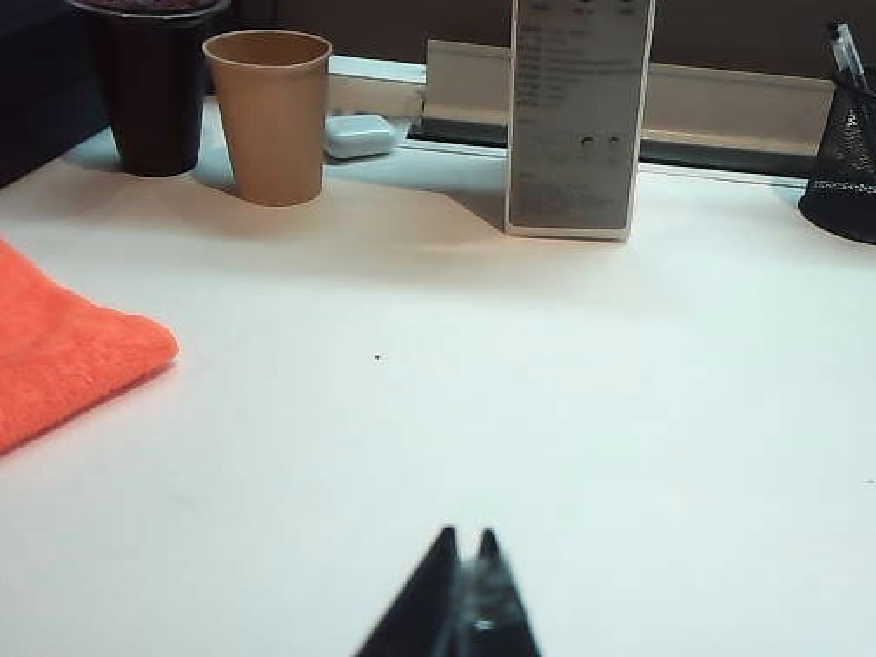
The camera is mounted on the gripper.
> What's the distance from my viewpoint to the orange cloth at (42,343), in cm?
It's roughly 34.0 centimeters from the lens.
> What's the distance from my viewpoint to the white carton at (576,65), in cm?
It's roughly 44.2 centimeters from the lens.
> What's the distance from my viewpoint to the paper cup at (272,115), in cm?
It's roughly 46.6 centimeters from the lens.
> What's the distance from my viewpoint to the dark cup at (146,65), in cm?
It's roughly 46.7 centimeters from the lens.
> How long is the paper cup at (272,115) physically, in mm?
Around 111 millimeters, longest side.
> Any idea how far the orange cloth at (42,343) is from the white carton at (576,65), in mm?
I get 291 millimeters.
